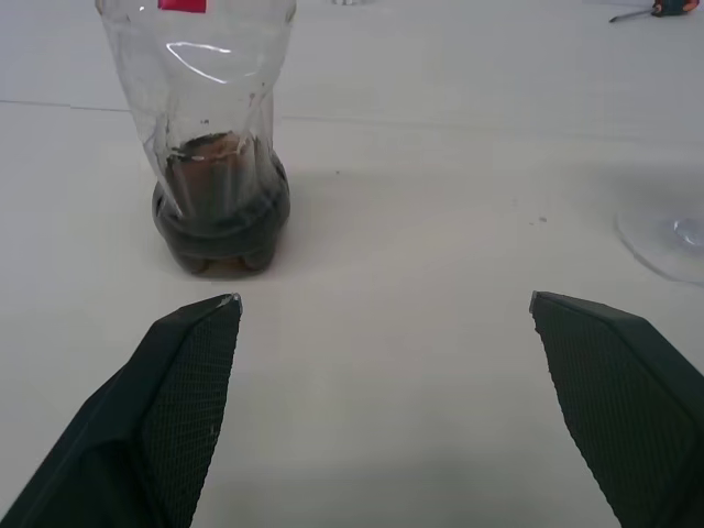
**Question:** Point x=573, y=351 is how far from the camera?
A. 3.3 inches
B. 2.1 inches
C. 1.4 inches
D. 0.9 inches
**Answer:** A.

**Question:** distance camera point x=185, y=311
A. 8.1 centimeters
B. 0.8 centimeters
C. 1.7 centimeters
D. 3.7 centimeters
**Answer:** A.

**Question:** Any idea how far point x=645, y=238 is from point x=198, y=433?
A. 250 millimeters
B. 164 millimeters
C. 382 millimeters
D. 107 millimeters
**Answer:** A.

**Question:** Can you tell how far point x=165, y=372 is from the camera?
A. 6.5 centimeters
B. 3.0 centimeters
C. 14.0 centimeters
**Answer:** A.

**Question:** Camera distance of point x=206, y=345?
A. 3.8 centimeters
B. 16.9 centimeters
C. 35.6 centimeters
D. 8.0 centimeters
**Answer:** D.

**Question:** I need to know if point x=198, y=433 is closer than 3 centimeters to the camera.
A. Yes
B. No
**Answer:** B.

